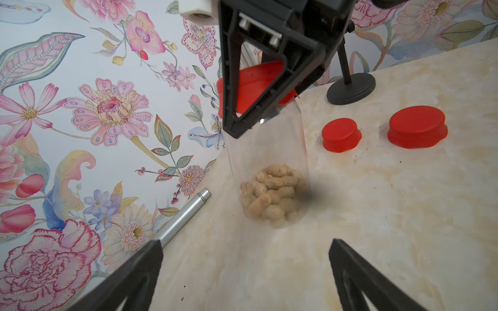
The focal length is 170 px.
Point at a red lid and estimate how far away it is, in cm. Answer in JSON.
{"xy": [417, 126], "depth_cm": 27.3}
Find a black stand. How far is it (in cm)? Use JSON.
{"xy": [353, 87], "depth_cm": 44.4}
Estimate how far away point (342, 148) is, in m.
0.347
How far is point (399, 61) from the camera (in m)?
0.494
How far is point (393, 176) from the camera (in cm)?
27.0
